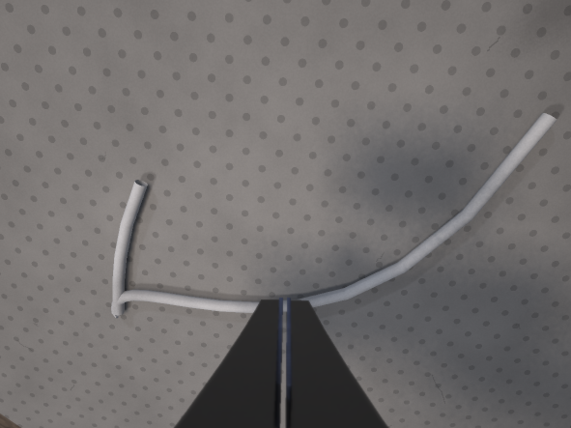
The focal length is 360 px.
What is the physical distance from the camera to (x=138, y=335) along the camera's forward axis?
0.761ft

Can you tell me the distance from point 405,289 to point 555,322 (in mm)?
90

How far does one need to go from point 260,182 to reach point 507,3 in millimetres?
134

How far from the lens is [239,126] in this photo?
0.592ft

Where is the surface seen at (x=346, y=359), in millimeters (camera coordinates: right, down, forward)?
(39, 94, 231)

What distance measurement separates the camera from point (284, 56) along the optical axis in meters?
0.168

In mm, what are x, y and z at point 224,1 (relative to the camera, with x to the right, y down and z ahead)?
(-27, -94, 161)

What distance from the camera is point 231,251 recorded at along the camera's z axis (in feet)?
0.677

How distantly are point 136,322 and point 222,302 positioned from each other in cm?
6.2

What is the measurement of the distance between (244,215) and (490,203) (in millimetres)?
128

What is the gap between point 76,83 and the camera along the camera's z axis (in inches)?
6.93

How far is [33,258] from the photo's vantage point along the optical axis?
0.214 m

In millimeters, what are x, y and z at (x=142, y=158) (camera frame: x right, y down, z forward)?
(-75, -29, 189)

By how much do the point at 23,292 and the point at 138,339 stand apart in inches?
3.04

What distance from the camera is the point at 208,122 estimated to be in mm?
180

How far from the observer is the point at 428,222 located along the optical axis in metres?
0.195

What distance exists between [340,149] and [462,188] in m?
0.066

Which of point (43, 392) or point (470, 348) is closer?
point (470, 348)

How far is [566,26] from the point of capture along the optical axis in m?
0.160
